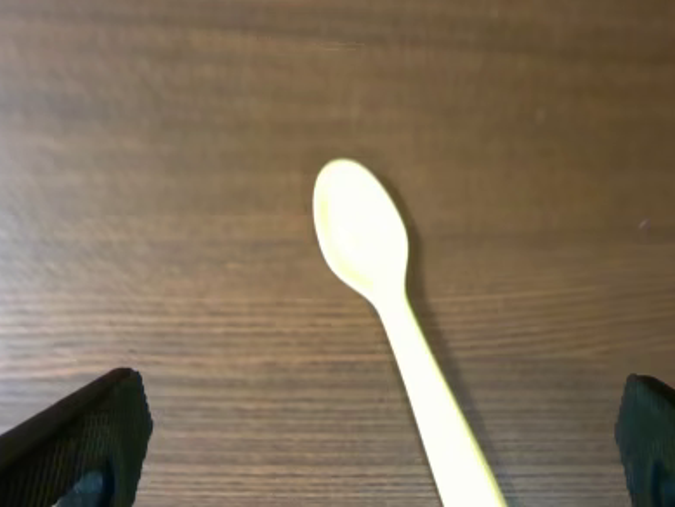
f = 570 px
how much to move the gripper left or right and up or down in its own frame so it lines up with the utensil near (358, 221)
0.010 m left, 0.030 m down.
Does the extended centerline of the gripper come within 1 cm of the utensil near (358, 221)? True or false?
False.
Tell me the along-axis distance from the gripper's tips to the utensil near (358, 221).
0.122 m.
